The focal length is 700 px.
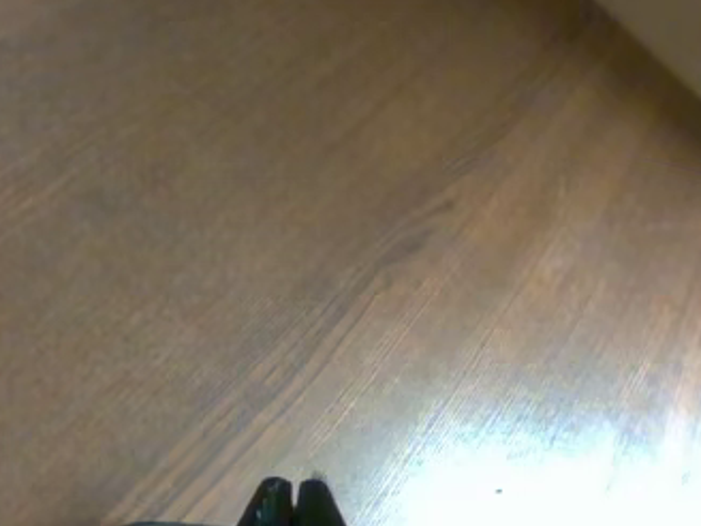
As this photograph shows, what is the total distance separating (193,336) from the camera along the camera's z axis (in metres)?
0.376

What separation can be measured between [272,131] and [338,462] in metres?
0.221

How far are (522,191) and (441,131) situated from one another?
0.261 ft

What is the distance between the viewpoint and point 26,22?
417 millimetres

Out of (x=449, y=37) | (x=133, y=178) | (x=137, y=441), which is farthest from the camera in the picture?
(x=449, y=37)

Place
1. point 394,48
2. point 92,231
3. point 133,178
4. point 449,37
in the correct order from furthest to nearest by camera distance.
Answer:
point 449,37, point 394,48, point 133,178, point 92,231

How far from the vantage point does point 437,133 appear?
0.539 metres

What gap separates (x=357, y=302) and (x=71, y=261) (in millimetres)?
172

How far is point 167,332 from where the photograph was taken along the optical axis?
0.370m

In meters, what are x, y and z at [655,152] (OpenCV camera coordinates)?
(0.281, -0.102, 0.663)

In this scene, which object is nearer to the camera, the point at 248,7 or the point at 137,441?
the point at 137,441

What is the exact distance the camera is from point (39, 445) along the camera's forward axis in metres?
0.316

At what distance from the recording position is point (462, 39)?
0.608 meters

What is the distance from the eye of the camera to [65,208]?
37.5cm

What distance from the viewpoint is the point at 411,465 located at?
1.320 feet

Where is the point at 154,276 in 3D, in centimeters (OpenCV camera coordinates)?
(-10.9, 0.8, 38.1)

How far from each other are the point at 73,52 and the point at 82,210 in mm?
113

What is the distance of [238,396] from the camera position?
372 mm

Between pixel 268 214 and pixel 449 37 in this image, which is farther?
pixel 449 37

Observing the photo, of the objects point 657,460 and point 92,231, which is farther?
point 657,460

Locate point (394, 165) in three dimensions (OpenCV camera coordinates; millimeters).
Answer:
(30, -70, 503)

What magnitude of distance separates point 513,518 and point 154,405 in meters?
0.223

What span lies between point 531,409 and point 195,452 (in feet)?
0.743
